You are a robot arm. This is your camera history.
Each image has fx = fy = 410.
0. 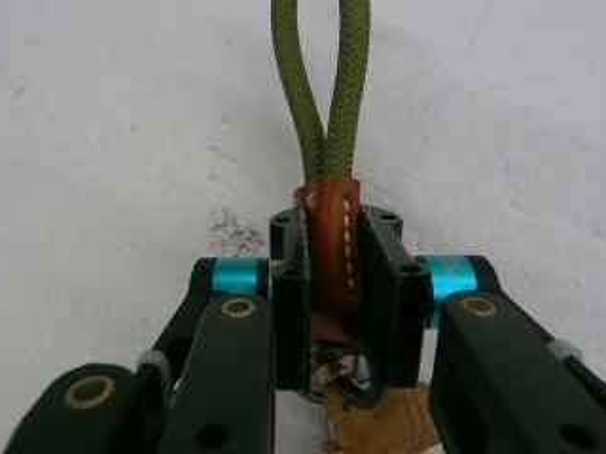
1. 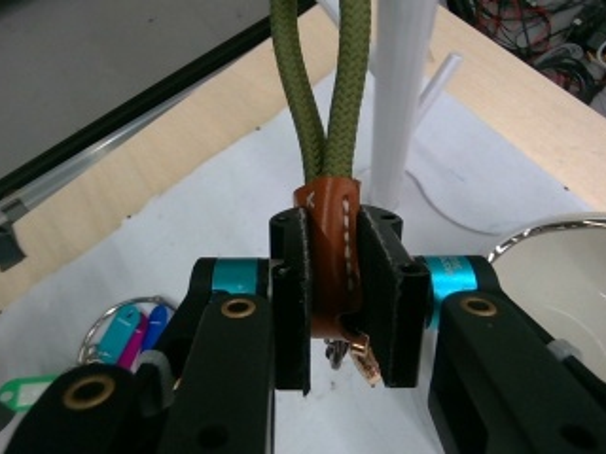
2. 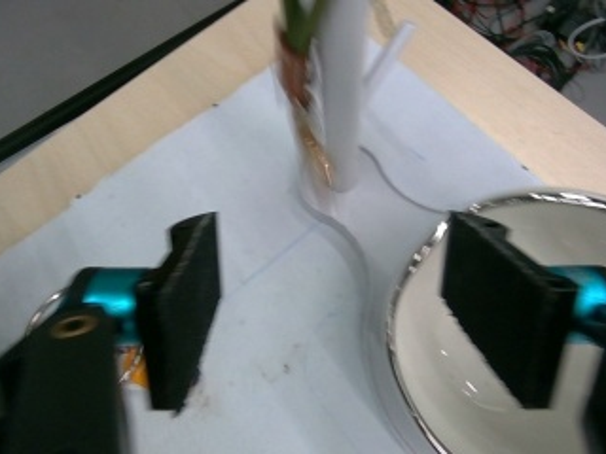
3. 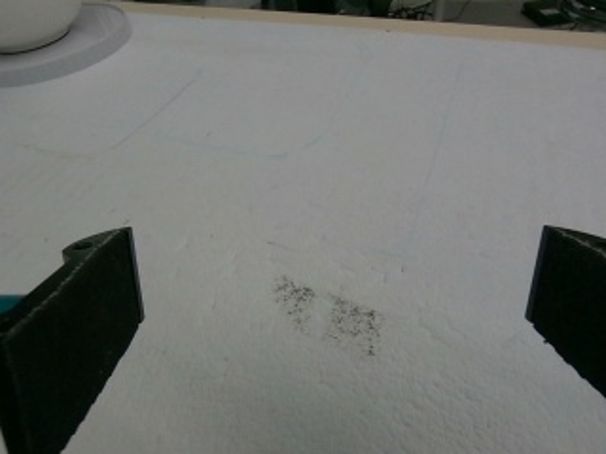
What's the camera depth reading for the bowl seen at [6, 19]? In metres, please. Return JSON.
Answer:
{"value_m": 0.337}
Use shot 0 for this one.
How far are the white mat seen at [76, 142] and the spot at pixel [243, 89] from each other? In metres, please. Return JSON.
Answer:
{"value_m": 0.067}
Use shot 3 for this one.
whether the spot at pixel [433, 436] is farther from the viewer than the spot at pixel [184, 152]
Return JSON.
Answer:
{"value": false}
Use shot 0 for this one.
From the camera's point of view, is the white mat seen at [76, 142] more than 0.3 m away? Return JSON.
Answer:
{"value": false}
